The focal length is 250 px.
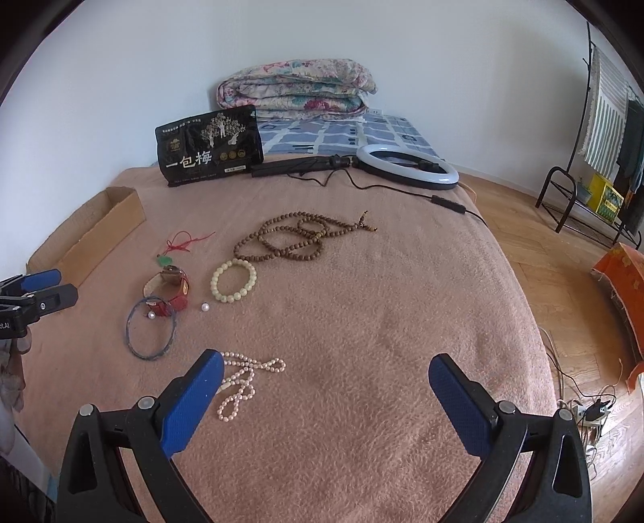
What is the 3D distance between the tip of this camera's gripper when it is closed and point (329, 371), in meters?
0.082

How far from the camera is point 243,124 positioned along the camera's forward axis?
41.9 cm

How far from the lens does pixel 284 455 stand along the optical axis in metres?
0.149

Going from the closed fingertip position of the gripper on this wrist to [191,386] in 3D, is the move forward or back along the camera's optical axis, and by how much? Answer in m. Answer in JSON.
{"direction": "back", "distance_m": 0.052}

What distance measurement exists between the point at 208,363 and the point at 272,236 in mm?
248

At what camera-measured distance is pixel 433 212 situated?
0.386m

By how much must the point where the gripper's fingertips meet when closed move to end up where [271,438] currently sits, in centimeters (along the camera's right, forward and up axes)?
(-4.1, 2.9, -8.5)

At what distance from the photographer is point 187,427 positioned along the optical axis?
68 mm

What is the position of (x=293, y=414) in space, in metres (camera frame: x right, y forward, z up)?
(-0.024, 0.173, -0.106)

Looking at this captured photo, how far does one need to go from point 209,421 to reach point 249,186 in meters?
0.404

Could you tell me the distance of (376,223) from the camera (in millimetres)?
352

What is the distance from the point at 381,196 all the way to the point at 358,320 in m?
0.265

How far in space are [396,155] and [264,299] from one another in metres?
0.559

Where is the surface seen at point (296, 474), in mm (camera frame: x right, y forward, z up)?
(-20, 138, -142)

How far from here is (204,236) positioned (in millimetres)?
326

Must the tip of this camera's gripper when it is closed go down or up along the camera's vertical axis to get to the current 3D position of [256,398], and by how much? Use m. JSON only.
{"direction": "down", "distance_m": 0.060}

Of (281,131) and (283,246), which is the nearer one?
(283,246)

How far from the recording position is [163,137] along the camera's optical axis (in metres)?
0.389

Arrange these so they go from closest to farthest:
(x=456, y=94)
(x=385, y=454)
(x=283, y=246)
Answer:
1. (x=385, y=454)
2. (x=283, y=246)
3. (x=456, y=94)

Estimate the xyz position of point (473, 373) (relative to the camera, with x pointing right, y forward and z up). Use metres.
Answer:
(0.142, 0.193, -0.089)

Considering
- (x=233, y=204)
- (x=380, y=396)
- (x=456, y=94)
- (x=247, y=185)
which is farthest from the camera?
(x=456, y=94)

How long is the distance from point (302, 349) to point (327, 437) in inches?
3.25

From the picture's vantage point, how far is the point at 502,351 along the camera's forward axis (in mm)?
207

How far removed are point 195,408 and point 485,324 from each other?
0.907 ft

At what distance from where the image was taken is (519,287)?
284mm

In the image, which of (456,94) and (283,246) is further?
(456,94)

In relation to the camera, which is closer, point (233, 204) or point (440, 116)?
point (233, 204)
